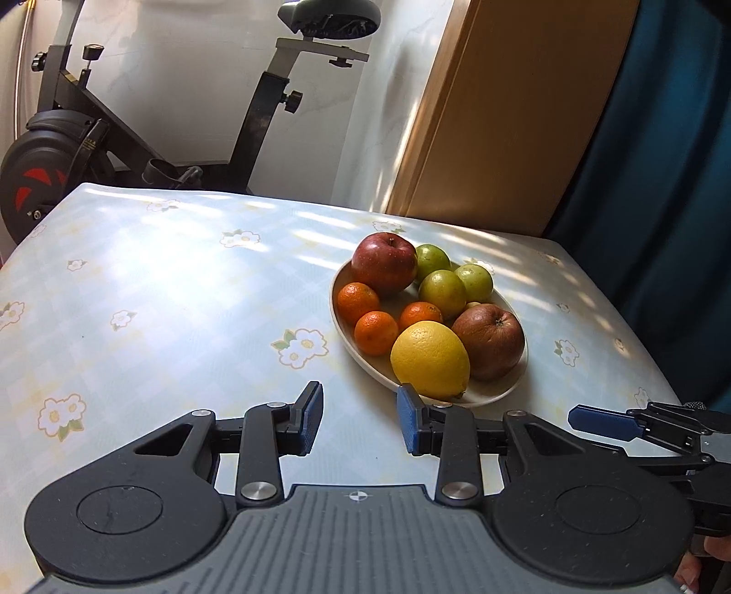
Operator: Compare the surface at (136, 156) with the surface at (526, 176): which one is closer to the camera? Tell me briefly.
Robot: The surface at (526, 176), by the look of it.
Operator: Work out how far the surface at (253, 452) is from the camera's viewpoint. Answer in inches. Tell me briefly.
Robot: About 2.9 inches.
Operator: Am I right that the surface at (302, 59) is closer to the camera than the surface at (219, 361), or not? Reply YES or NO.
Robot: NO
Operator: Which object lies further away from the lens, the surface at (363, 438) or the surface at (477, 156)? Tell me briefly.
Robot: The surface at (477, 156) is further away.
